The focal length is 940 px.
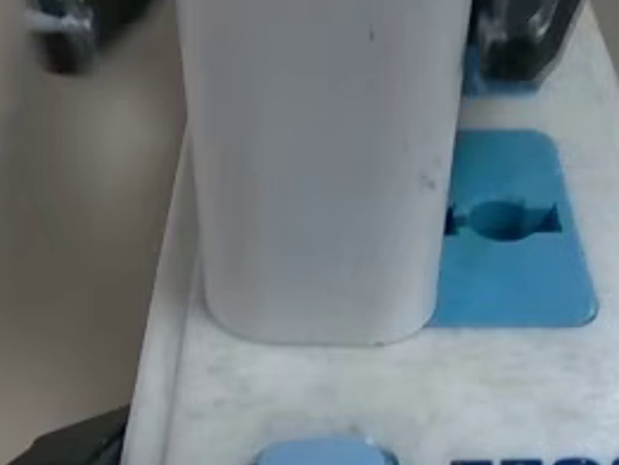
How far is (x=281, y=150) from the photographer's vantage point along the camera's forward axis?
0.079m

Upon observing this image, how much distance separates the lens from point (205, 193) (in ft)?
0.275

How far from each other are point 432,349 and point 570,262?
2.0 cm

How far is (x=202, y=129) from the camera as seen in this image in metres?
0.083

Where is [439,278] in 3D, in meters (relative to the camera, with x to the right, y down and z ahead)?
(0.013, 0.005, 0.096)

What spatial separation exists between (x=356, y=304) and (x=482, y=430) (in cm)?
1.6

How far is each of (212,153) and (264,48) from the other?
0.013 metres

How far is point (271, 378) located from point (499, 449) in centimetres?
2.2

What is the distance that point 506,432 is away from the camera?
0.081 meters

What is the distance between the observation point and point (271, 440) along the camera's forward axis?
0.265 feet

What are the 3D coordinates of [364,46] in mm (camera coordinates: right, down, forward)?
(4, -13, 69)

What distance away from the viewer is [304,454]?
7.5 centimetres

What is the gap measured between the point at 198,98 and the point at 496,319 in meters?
0.036

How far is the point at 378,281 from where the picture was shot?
85 millimetres

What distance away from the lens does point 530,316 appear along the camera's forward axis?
0.092 m

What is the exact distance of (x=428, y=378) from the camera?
3.38 inches

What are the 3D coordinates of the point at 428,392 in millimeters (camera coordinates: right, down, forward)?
(11, 15, 85)
